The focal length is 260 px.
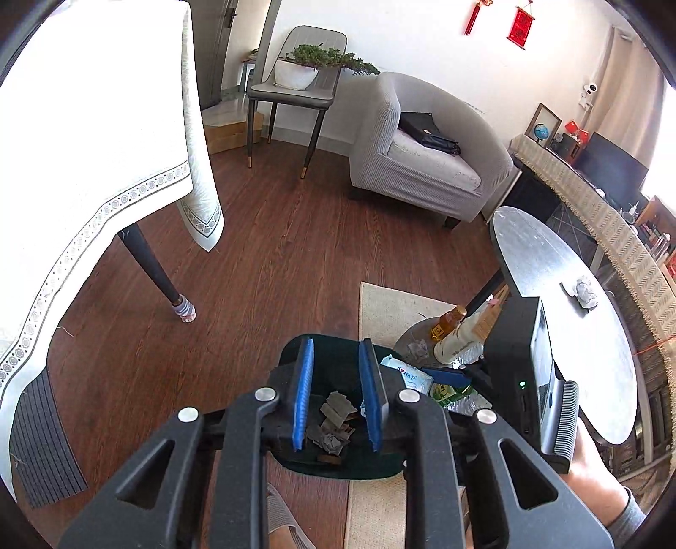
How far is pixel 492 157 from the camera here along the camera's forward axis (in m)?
0.967

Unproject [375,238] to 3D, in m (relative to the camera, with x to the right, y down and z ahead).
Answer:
(0.169, -0.172, 1.074)

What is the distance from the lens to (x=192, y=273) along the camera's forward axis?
2.415 ft

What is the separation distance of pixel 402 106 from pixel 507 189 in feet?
2.817

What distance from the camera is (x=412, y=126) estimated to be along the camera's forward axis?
1.098 metres

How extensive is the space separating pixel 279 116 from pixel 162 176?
1469 millimetres

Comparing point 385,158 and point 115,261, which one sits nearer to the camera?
point 115,261

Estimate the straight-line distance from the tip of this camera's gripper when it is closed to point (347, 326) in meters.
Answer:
0.646

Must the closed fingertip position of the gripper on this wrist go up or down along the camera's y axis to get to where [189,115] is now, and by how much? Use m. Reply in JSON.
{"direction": "up", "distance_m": 0.260}

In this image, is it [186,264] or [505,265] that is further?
[186,264]

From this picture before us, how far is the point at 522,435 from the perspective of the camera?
0.100 meters

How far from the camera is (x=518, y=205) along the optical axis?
1374mm

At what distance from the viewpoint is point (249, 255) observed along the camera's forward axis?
84.5 centimetres

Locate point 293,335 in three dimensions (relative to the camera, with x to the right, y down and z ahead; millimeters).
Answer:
(-116, 155, 703)

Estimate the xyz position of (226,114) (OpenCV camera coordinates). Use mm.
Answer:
(-920, -1400, 1727)

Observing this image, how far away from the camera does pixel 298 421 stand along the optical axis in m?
0.071

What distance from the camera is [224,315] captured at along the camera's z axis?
26.82 inches

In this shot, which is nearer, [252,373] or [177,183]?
[177,183]

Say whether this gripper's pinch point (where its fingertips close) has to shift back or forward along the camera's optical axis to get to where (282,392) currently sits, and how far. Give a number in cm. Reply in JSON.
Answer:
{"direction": "back", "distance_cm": 4.9}

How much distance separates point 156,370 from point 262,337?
0.309m

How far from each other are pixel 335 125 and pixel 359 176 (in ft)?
2.066

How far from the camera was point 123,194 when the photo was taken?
21.7cm

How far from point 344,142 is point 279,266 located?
1.102 metres

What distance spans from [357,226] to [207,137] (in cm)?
107.6

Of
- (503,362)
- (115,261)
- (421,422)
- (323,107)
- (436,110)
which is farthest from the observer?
(436,110)

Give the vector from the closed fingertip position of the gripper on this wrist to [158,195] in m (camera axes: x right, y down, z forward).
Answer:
(-0.228, -0.144, 0.135)

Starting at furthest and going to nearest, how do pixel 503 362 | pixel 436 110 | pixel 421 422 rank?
pixel 436 110
pixel 503 362
pixel 421 422
